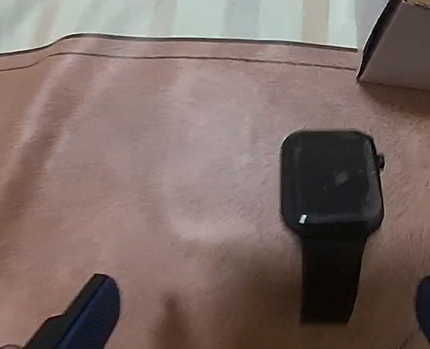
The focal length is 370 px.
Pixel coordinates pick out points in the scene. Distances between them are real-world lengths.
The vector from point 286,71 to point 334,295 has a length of 10.2cm.
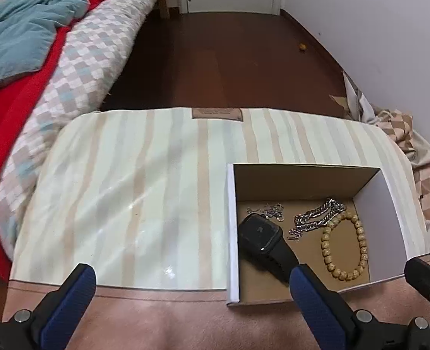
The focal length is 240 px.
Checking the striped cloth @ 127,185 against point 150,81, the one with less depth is the striped cloth @ 127,185.
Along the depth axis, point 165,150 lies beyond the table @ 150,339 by 12.2cm.
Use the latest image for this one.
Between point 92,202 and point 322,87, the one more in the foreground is point 92,202.
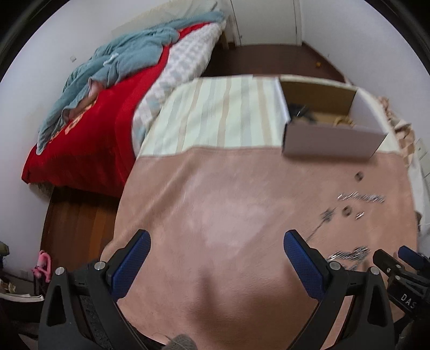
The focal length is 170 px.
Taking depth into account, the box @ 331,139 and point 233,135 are 16.1cm apart.
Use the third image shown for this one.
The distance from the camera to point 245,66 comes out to 125.4cm.
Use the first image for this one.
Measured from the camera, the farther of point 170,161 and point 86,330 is point 170,161.
